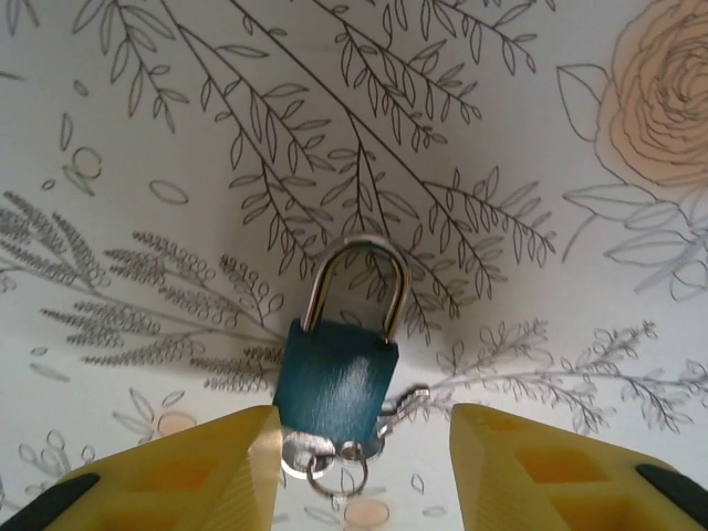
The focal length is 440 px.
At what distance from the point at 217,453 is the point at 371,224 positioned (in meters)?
0.053

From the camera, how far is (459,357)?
106 mm

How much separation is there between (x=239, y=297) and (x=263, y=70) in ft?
0.158

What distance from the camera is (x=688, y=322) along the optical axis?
0.103m

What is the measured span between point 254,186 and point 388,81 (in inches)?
1.33

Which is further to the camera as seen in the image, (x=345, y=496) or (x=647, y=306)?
(x=345, y=496)

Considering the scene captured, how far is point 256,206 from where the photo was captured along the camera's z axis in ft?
0.300

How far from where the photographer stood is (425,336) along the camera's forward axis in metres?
0.104

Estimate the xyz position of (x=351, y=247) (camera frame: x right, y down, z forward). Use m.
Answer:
(0.000, -0.004, 0.094)

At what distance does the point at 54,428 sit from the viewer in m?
0.112

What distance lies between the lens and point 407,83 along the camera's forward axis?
0.083 meters

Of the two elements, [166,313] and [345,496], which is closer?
[166,313]

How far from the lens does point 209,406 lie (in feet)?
0.361

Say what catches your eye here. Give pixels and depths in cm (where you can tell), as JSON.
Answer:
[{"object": "silvery key", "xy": [405, 406], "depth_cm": 11.1}, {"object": "ring", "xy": [335, 476]}, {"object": "small blue-teal padlock", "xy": [335, 382], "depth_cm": 9.6}]

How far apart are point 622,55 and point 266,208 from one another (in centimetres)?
7.6

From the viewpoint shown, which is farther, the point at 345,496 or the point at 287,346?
the point at 345,496

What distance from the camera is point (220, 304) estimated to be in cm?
10.0

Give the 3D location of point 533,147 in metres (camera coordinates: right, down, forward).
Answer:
(0.037, -0.024, 0.088)
